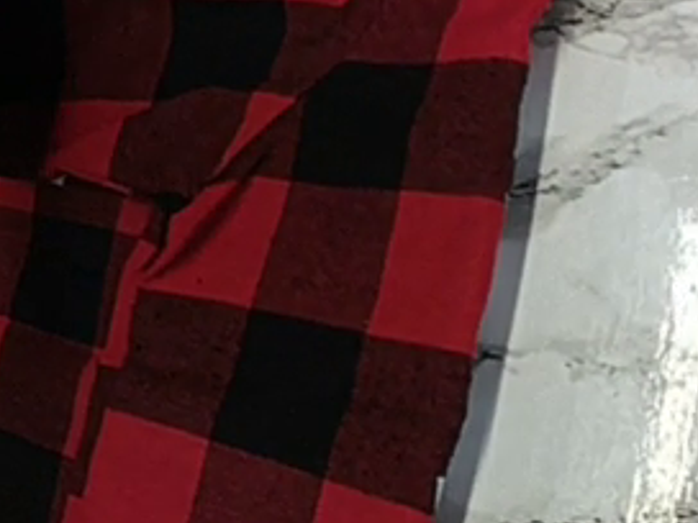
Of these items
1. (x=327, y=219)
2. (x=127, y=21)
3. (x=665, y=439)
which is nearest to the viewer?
(x=665, y=439)

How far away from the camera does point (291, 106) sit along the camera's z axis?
0.25 metres

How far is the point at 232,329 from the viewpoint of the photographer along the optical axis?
239 mm

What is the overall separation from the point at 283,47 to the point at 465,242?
0.09 meters

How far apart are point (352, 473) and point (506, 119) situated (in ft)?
0.31

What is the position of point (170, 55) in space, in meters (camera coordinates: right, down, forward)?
(-0.055, -0.064, 0.266)

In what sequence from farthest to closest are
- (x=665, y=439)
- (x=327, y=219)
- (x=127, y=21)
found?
(x=127, y=21), (x=327, y=219), (x=665, y=439)

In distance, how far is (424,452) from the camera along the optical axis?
20.1 centimetres

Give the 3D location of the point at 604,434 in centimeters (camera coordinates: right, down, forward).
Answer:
(6.4, 4.3, 21.2)

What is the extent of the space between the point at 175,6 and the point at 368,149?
3.30 inches

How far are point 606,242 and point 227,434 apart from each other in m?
0.11

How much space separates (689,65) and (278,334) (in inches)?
5.31

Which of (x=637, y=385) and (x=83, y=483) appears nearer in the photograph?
(x=637, y=385)

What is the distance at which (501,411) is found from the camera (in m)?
0.22

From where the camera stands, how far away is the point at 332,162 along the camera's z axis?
238 mm

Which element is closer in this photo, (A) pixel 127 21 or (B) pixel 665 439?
(B) pixel 665 439

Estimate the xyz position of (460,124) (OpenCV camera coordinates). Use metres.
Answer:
(0.028, -0.035, 0.222)

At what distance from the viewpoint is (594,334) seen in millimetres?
220

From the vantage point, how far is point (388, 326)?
21.6 cm

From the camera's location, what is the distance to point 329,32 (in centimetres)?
26.0

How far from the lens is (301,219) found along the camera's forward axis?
0.780ft

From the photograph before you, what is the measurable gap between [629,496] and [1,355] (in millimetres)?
201

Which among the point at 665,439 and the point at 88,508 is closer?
the point at 665,439
